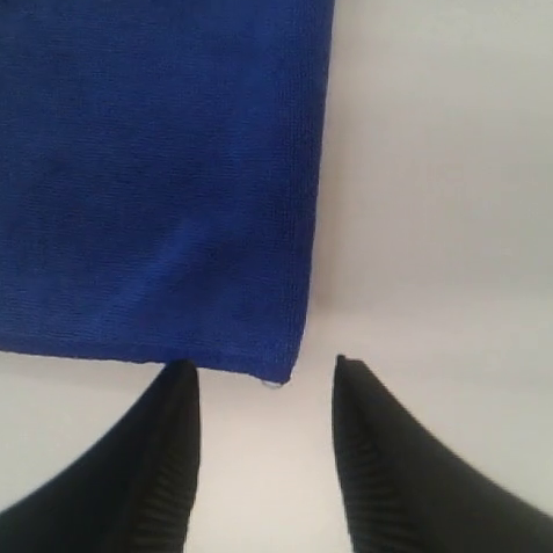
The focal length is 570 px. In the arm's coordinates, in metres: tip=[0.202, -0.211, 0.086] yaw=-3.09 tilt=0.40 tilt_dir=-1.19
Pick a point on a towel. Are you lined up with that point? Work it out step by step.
Towel: at (110, 172)
Spot straight below the gripper: (287, 355)
Gap right in the image ≈ -0.060 m
Gap up in the image ≈ 0.059 m
Image right, in the arm's axes = (cos(yaw), sin(yaw)) = (cos(-3.09), sin(-3.09)) = (-0.999, -0.052)
Image up, in the arm's axes = (-sin(yaw), cos(yaw)) = (0.052, -0.999)
Move = gap right × image right + gap up × image up = -0.060 × (-0.999, -0.052) + 0.059 × (0.052, -0.999) = (0.063, -0.056) m
New position = tip + move = (0.202, -0.211) + (0.063, -0.056) = (0.265, -0.267) m
Length of the move = √(0.063² + (-0.056)²) = 0.084 m
Lined up (within 0.02 m)? 0.084 ≥ 0.02, so no
